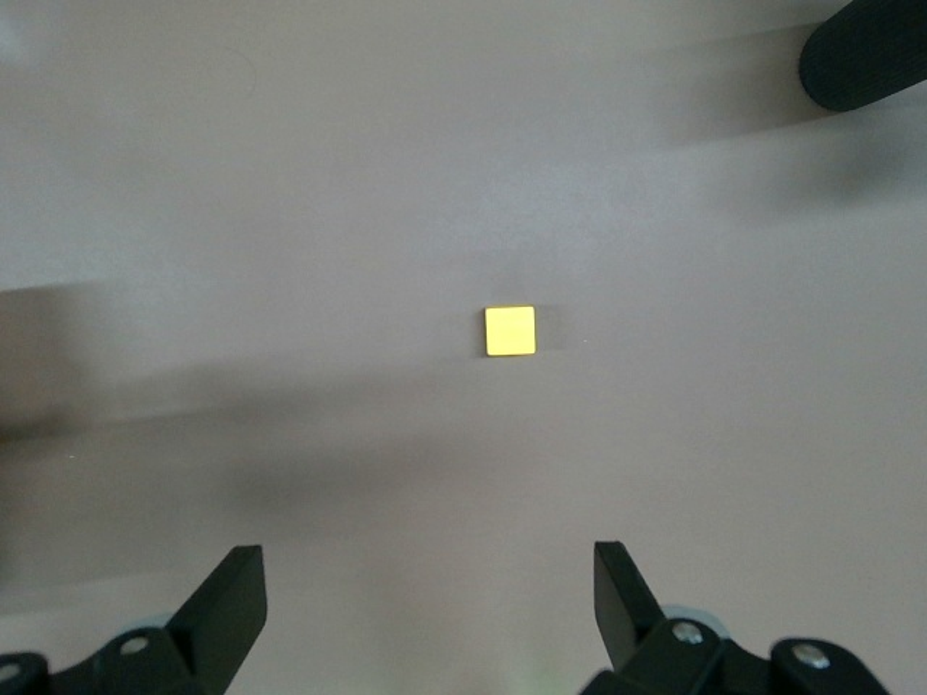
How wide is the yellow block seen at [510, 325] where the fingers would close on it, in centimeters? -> approximately 5.0 cm
